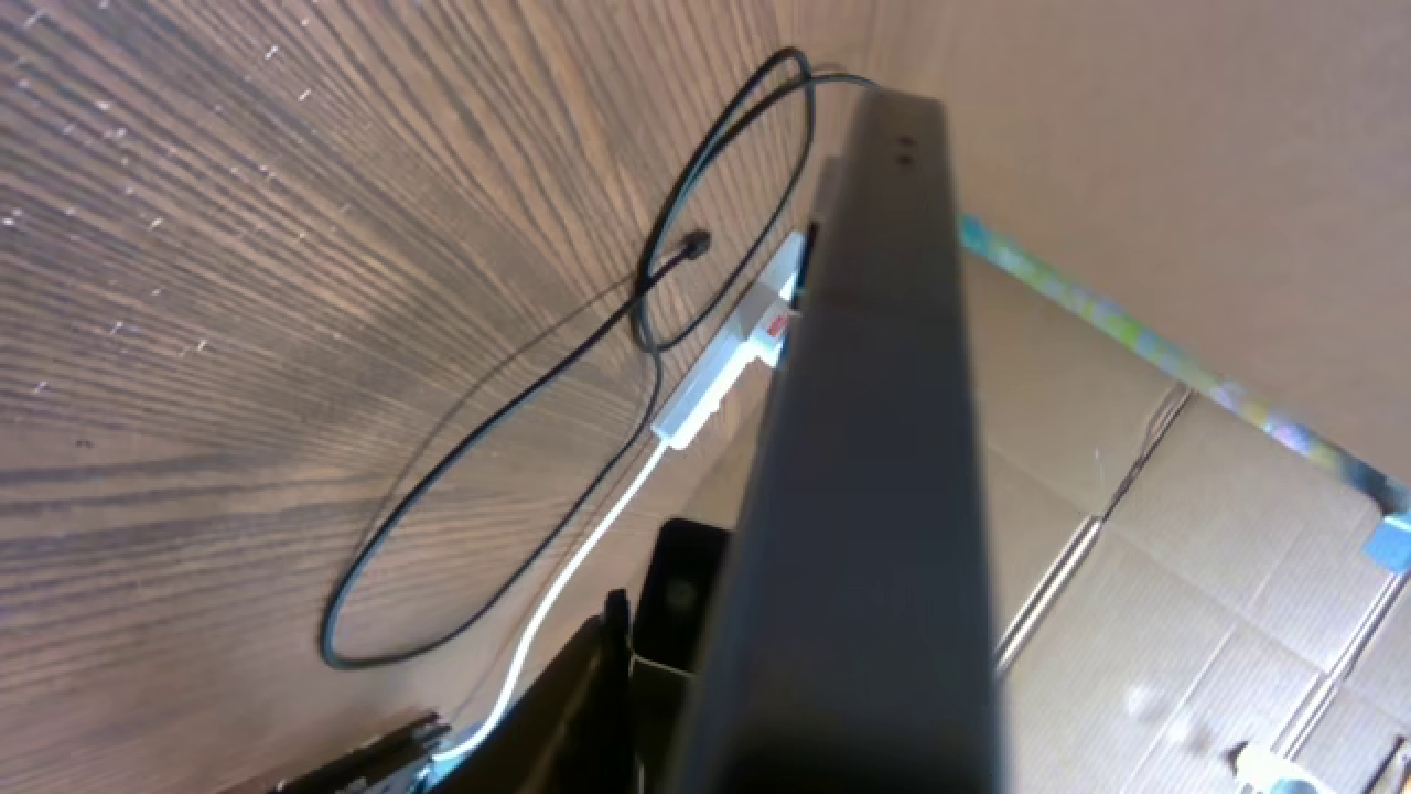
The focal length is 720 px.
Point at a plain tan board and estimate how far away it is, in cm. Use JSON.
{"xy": [1231, 510], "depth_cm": 90.1}
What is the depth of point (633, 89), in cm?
27.7
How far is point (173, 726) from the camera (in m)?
0.275
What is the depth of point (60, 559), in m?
0.186
